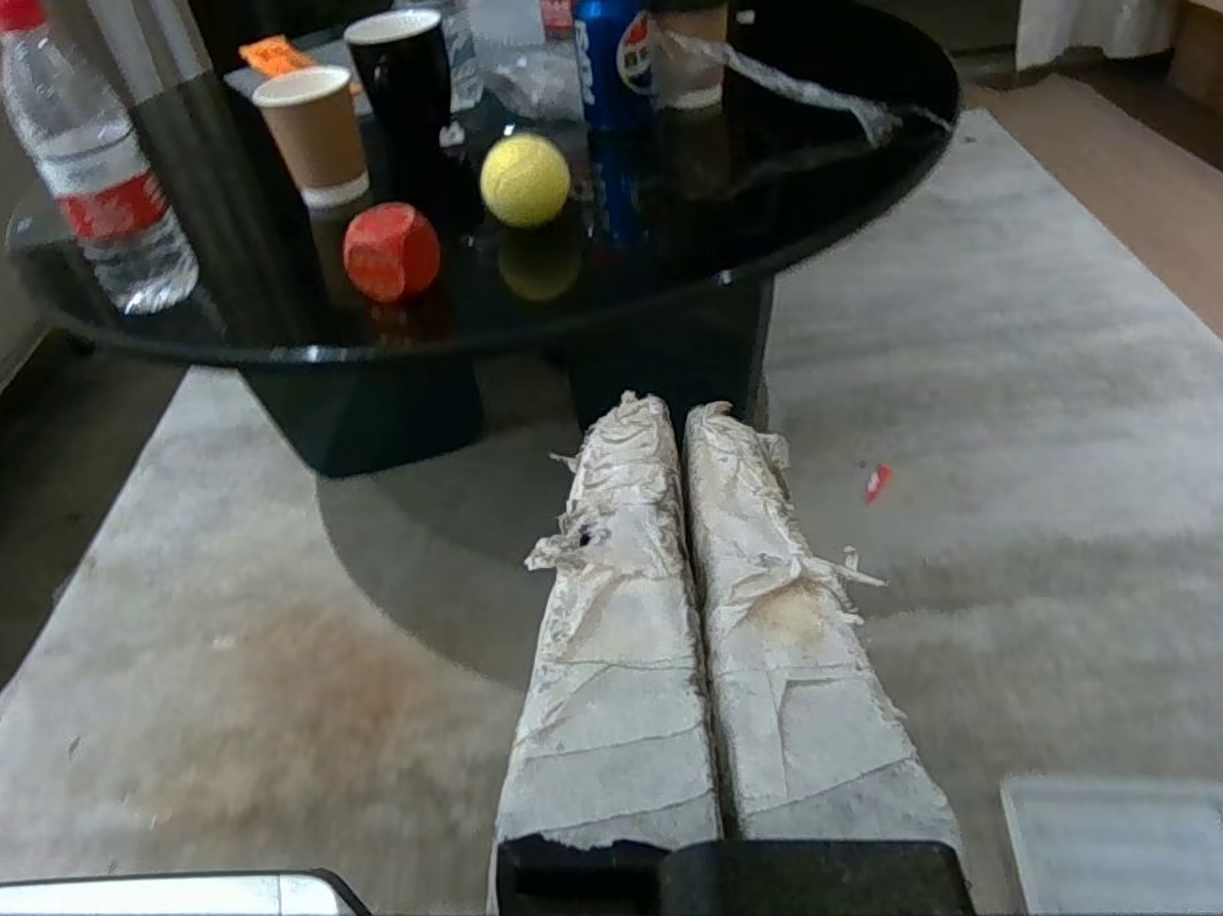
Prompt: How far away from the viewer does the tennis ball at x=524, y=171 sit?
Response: Approximately 629 mm

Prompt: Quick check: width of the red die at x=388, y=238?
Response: Approximately 68 mm

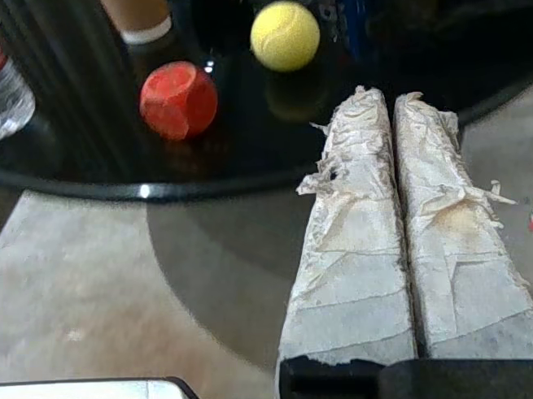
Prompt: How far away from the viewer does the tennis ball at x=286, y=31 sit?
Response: Approximately 492 mm

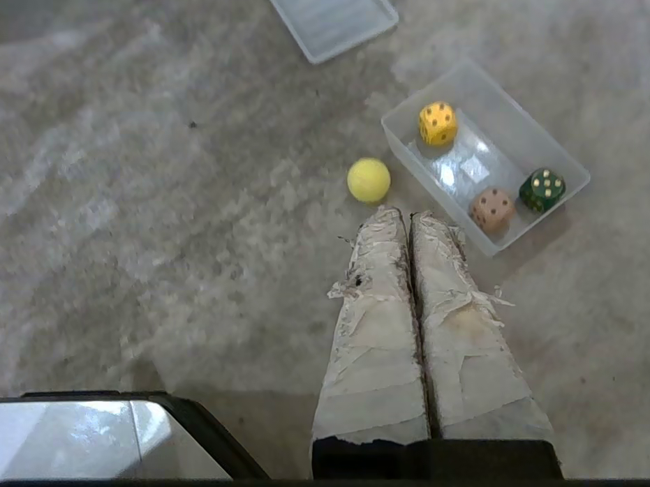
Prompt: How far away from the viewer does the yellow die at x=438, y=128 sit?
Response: Approximately 691 mm

